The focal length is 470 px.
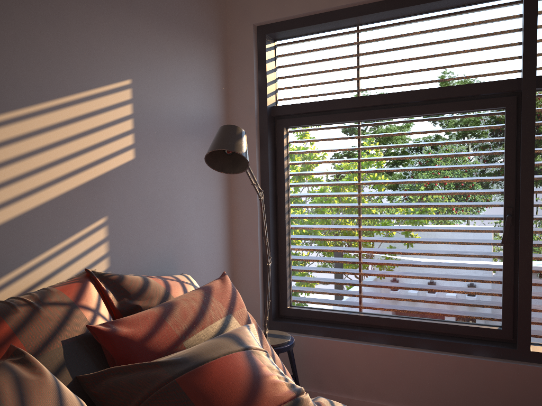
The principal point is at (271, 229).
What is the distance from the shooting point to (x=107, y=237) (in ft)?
6.94

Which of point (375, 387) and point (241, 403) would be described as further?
point (375, 387)

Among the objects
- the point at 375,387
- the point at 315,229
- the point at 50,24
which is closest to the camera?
the point at 50,24

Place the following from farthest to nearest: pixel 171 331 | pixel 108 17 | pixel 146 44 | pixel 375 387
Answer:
1. pixel 375 387
2. pixel 146 44
3. pixel 108 17
4. pixel 171 331

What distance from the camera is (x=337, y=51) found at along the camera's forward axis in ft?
9.33

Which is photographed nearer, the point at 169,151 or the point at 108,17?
the point at 108,17

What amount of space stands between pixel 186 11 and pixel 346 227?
1551 mm

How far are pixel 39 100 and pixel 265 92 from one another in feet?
4.84

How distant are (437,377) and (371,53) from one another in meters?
1.89

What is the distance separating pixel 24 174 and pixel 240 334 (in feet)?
3.28

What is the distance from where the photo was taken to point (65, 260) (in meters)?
1.92

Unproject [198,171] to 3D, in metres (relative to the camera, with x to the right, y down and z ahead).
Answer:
(-0.42, -0.34, 2.73)

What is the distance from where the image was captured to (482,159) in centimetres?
253

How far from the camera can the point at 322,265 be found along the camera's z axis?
3000 millimetres

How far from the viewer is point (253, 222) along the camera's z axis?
301 centimetres

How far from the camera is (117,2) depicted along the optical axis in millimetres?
2146

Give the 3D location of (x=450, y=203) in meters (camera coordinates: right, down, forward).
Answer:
(1.01, -0.14, 2.62)

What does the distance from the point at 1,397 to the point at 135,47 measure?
5.70ft

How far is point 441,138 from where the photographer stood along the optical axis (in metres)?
2.62

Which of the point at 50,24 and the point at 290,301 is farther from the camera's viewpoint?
the point at 290,301

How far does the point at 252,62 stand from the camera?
292 cm

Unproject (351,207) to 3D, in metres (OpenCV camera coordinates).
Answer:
(0.50, -0.13, 2.88)

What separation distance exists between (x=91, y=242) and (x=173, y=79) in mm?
1020
